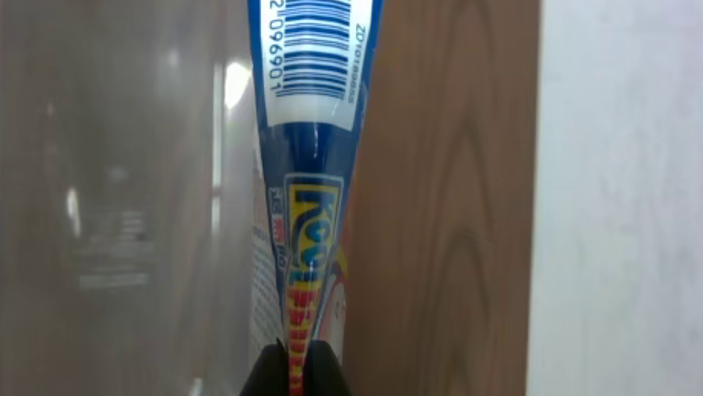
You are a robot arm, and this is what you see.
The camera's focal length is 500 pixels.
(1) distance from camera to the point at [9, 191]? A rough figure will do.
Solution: 22cm
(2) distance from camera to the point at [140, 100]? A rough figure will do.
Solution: 25cm
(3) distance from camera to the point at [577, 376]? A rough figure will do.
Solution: 45cm
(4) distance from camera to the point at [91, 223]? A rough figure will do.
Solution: 24cm
